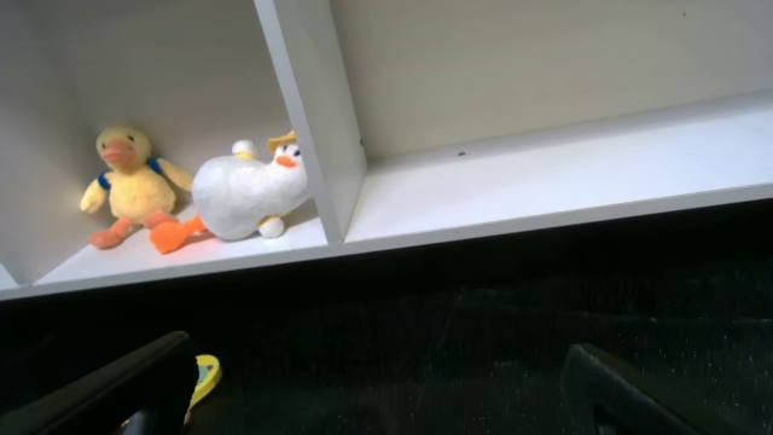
Question: Is the yellow duck plush seen at <135, 186> or the white duck plush seen at <248, 191> located farther from the gripper's fingertips?
Answer: yellow duck plush

Question: Ignoring left and right, is the white duck plush seen at <248, 191> up or down from the white divider seen at <296, 19> in the picture?
Answer: down

Question: Answer farther or closer: relative to the camera, which way must the white divider seen at <296, 19> move to reach the yellow duck plush seen at <135, 186>?
Answer: farther

Question: hey, in this photo is the yellow duck plush seen at <135, 186> on the left or right side of the white divider seen at <296, 19>?
Answer: left

